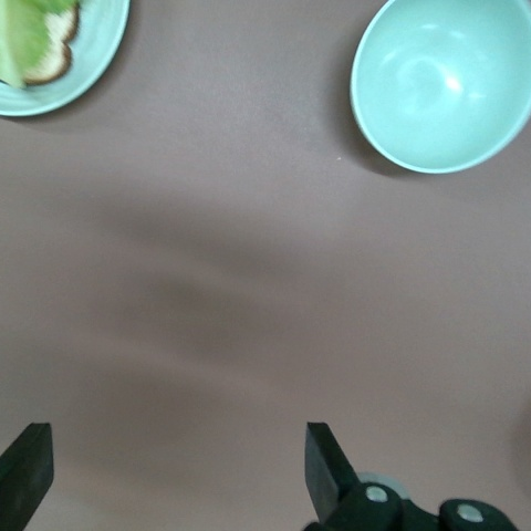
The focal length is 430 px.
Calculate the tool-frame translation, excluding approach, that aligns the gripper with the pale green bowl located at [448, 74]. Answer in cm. 20.2 to the right, 20.2 up
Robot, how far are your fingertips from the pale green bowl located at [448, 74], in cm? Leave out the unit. 34.5
